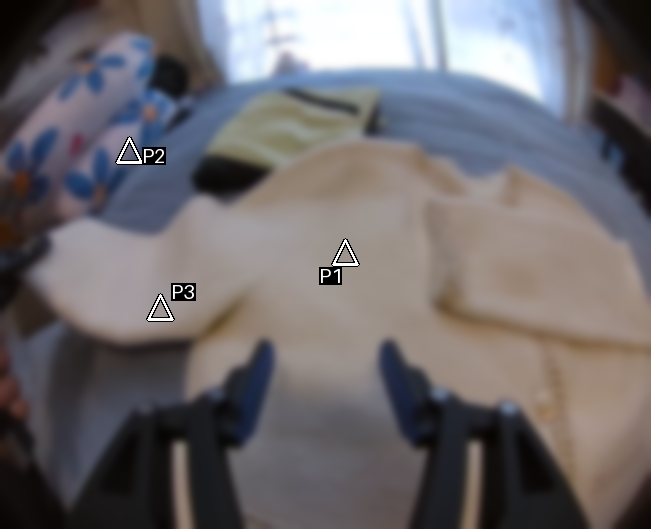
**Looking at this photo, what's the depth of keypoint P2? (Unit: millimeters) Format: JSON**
{"estimate_mm": 456}

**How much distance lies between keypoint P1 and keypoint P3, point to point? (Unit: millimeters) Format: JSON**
{"estimate_mm": 177}

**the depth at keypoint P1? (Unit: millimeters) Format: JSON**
{"estimate_mm": 211}

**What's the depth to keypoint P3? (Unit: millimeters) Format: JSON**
{"estimate_mm": 192}

